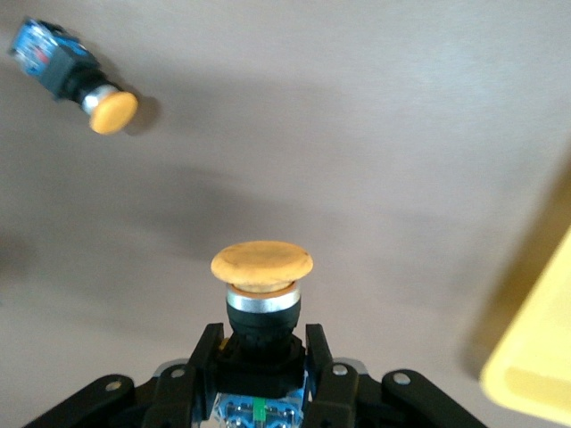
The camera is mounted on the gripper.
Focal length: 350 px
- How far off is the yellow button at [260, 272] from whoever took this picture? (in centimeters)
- 12.2 centimeters.
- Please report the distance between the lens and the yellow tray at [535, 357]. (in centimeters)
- 31.3 centimeters.
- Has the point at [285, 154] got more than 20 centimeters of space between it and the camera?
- Yes.
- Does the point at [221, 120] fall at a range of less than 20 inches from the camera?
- Yes.
